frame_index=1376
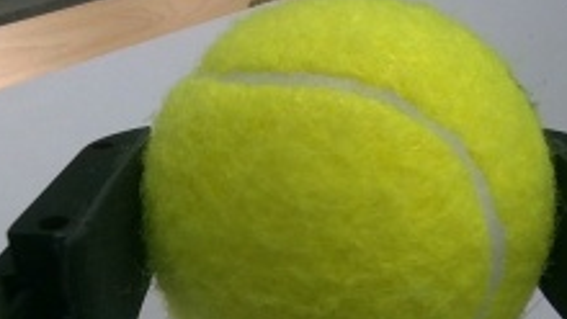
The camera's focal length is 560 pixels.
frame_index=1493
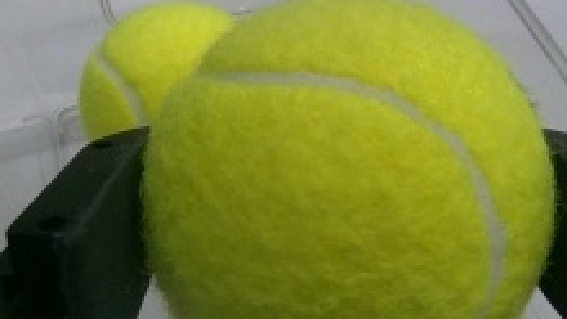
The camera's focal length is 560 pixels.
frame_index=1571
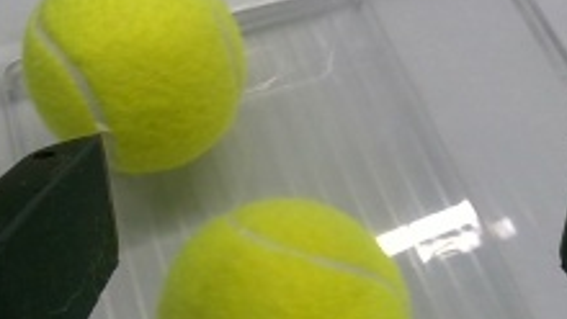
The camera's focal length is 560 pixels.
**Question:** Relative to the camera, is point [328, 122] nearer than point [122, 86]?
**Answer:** Nope

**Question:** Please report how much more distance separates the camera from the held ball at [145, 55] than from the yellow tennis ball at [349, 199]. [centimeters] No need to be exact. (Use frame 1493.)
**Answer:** 9cm

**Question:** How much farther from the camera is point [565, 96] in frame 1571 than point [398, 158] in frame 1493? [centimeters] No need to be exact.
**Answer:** 15cm

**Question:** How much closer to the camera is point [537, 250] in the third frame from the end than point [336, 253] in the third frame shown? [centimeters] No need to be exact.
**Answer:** 4cm

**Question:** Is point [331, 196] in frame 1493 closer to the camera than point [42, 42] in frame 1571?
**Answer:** Yep

